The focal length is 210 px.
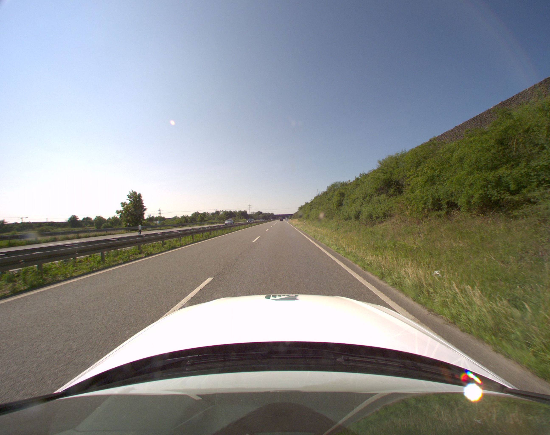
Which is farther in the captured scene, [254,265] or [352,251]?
[352,251]

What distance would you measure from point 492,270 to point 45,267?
12948 millimetres

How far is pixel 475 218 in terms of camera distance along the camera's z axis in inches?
310

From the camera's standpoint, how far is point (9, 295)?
432 cm

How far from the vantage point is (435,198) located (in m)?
9.19

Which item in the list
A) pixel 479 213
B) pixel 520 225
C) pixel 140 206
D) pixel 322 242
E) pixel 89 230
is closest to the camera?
pixel 520 225

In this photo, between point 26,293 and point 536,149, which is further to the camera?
point 536,149

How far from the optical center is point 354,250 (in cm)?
795

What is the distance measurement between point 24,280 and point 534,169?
48.3 feet

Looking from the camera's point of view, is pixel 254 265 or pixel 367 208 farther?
pixel 367 208

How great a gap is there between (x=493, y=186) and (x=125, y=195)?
42.9m

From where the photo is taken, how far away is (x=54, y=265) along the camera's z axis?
21.3 ft

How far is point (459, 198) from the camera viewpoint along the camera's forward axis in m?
7.81

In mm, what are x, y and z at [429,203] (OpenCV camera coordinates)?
(6855, -561, 9376)

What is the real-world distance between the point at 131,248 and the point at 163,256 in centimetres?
255

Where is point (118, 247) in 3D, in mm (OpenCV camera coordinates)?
(-6362, 1238, 8160)

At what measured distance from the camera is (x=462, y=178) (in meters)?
7.56

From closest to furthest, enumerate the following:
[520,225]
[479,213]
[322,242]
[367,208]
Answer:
[520,225] → [479,213] → [322,242] → [367,208]

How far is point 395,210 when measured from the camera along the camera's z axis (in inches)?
496

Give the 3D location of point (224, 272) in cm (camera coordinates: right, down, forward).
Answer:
(-155, 157, 586)

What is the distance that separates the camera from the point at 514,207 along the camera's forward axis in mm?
6432

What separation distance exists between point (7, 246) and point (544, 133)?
26904 mm

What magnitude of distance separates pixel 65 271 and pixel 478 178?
44.6 ft
